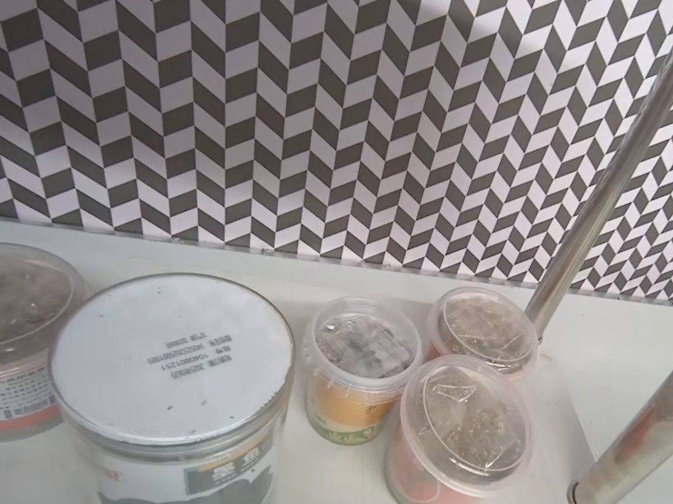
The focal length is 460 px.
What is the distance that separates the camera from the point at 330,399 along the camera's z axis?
0.921ft

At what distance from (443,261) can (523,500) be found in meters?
0.330

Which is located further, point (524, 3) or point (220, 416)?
point (524, 3)

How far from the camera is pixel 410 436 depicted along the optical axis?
24.2 cm

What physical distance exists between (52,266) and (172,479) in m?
0.161

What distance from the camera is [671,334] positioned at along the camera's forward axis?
0.556m

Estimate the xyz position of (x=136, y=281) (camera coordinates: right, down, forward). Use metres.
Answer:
(-0.087, 0.015, 0.234)

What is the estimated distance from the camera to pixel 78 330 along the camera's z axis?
21.3 cm

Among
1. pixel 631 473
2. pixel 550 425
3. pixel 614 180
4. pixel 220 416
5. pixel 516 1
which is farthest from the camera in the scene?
pixel 516 1

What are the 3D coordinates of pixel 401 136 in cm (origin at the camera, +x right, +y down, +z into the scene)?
(7.1, -10.7, 48.3)

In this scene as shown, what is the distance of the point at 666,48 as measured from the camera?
0.442m

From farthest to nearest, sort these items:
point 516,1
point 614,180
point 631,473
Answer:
point 516,1, point 614,180, point 631,473

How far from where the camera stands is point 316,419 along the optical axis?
0.981 ft

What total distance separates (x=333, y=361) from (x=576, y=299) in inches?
17.43

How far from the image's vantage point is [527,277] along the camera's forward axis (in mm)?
596

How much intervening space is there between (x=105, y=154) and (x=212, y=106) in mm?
105

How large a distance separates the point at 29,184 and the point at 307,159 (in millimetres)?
246

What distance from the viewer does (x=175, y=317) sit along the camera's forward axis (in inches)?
8.83

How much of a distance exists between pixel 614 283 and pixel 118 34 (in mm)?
623

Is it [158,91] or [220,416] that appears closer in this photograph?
[220,416]

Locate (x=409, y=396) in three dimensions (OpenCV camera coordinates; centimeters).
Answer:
(4.3, 8.0, 25.8)

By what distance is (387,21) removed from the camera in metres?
0.427

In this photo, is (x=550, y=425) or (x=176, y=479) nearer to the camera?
(x=176, y=479)
